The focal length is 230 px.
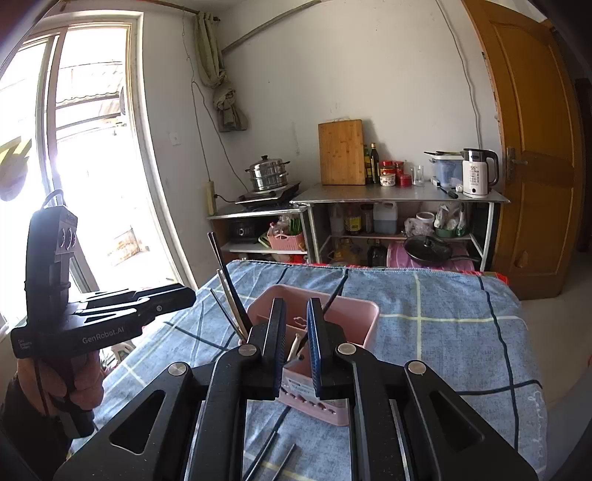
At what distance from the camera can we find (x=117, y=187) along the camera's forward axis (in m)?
2.711

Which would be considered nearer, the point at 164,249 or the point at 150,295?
the point at 150,295

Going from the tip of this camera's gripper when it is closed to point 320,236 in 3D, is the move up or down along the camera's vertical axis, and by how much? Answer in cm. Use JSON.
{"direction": "up", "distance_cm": 11.0}

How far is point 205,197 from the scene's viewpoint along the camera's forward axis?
4.728ft

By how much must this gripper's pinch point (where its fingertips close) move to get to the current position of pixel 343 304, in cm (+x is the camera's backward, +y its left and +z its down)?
(-12.2, -5.5, 2.7)

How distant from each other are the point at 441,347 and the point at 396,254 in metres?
1.070

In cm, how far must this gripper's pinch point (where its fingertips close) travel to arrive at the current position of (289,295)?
16.4

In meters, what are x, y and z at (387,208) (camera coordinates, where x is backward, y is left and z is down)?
(-1.320, -0.575, -0.246)

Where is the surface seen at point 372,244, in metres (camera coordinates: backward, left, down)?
(-1.529, -0.543, -0.029)

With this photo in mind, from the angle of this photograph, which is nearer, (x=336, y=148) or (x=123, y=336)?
(x=123, y=336)

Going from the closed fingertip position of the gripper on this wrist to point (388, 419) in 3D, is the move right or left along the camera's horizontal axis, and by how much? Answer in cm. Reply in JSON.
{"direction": "right", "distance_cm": 2.4}

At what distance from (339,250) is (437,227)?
2.244ft

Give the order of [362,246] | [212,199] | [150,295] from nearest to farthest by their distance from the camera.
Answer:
[150,295] → [212,199] → [362,246]

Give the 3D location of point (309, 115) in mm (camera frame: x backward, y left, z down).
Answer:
(-1375, -106, -917)

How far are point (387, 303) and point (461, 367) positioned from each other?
0.654 feet

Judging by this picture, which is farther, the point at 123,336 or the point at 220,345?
the point at 220,345

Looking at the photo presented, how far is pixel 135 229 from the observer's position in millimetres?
3169

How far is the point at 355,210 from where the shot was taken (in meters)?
1.429

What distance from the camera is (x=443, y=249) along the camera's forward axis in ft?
3.493

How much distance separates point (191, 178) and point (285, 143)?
0.706m

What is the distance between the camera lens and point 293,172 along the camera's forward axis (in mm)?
1610

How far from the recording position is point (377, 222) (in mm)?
1391

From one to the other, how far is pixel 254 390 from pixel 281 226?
1.319m

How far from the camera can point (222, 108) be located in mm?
1421

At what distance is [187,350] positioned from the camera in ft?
1.237

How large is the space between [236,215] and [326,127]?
2.719ft

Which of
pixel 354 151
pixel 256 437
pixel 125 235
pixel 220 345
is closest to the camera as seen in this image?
pixel 256 437
